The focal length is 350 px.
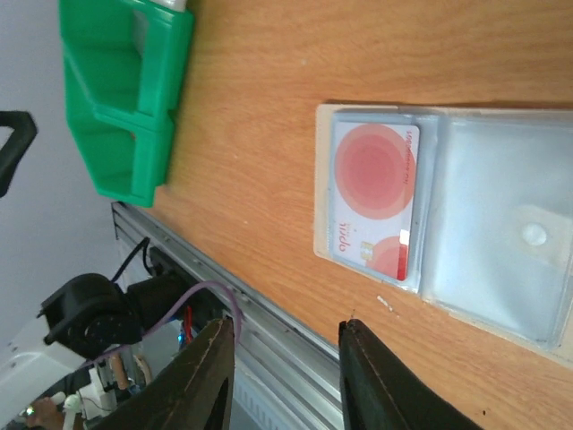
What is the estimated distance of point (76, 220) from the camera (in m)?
0.657

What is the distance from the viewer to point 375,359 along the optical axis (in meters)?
0.071

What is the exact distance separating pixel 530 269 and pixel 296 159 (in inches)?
6.19

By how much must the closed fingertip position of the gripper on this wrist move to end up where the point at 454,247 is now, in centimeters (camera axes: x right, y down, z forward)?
(8.3, -1.7, 7.6)

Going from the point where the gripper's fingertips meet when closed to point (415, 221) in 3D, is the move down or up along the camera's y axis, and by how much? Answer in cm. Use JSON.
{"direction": "up", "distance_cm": 2.9}

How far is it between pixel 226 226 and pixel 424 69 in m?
0.243

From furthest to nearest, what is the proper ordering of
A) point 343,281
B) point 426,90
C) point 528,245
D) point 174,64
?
point 174,64
point 343,281
point 426,90
point 528,245

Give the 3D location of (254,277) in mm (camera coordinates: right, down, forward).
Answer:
(-28, 62, 337)

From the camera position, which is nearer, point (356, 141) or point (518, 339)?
point (518, 339)

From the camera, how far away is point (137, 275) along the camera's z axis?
646 mm

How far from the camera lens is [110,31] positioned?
41.8cm

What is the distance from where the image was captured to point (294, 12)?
0.750 ft

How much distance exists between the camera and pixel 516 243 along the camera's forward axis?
15.0 cm

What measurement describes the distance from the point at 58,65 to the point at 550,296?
693 millimetres

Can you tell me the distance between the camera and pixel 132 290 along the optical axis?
42.4cm

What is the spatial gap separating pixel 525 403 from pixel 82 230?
0.711 meters

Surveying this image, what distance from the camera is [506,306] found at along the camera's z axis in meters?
0.159

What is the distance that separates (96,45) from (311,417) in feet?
1.508

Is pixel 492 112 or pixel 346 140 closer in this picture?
pixel 492 112

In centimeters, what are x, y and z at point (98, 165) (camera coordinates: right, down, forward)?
(-23.8, -6.0, 44.8)

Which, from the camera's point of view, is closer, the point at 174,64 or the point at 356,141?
the point at 356,141

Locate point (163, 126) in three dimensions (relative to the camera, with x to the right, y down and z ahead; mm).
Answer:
(-125, -89, 365)

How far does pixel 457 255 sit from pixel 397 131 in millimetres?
69

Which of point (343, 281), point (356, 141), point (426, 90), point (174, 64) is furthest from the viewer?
point (174, 64)

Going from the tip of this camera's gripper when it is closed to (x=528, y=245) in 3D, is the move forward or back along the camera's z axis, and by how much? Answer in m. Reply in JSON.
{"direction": "forward", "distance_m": 0.051}

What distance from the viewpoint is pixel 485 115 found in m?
0.152

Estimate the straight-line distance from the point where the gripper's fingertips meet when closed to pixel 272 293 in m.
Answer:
0.227
